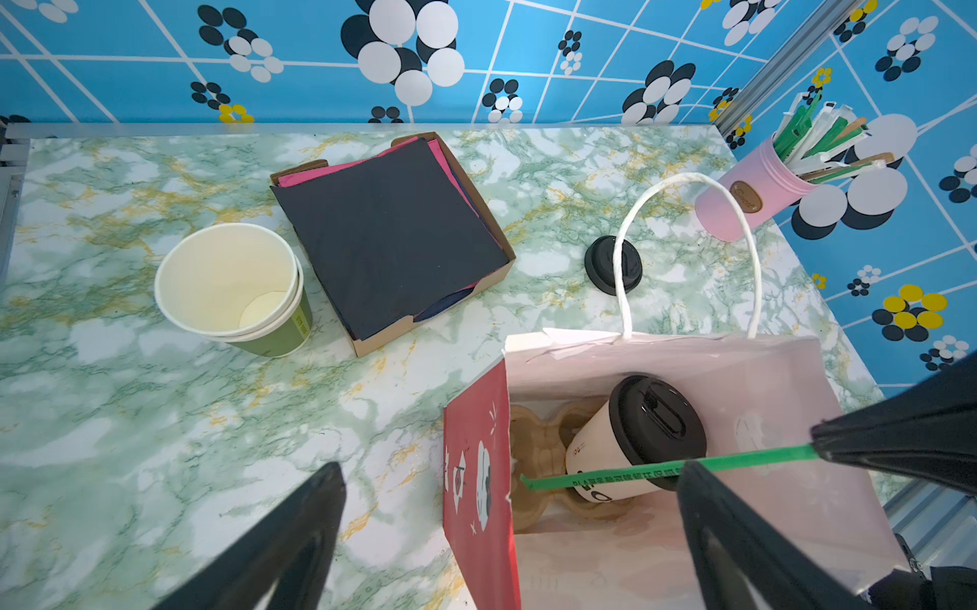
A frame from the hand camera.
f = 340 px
[request] Tell me the gap between the fingertips and the black lid located at (659, 433). (Unit: mm)
[reply] 240 millimetres
[request] Quick one: lateral offset from the jaws to the brown box located at (405, 325) (mm)?
[reply] left: 111 millimetres
[request] remaining TCP advance to the brown box located at (405, 325) (mm)?
[reply] 262 millimetres
